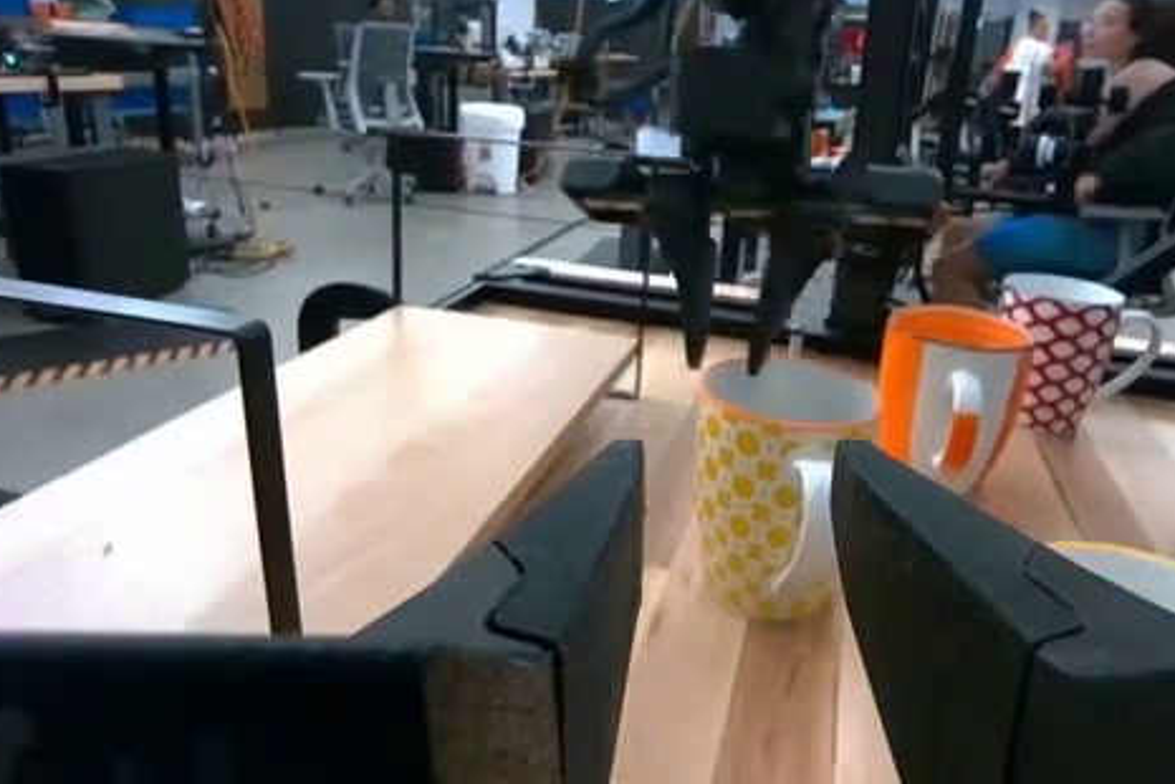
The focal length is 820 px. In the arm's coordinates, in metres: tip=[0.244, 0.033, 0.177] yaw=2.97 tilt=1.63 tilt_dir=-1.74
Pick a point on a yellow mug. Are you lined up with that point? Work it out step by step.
Yellow mug: at (764, 489)
Going straight down, the gripper lands: below the picture
Gap right in the picture ≈ 0.035 m
Gap up in the picture ≈ 0.223 m
Picture right, in the arm's axes = (cos(yaw), sin(yaw)) = (cos(2.97), sin(2.97)) = (-0.985, 0.171)
Picture up, in the arm's axes = (-sin(yaw), cos(yaw)) = (-0.171, -0.985)
Move = gap right × picture right + gap up × picture up = 0.035 × (-0.985, 0.171) + 0.223 × (-0.171, -0.985) = (-0.073, -0.214) m
Target = tip + move = (0.244, 0.033) + (-0.073, -0.214) = (0.171, -0.181) m
Distance to move = √((-0.073)² + (-0.214)²) = 0.226 m
Lined up (within 0.02 m)? 0.226 ≥ 0.02, so no
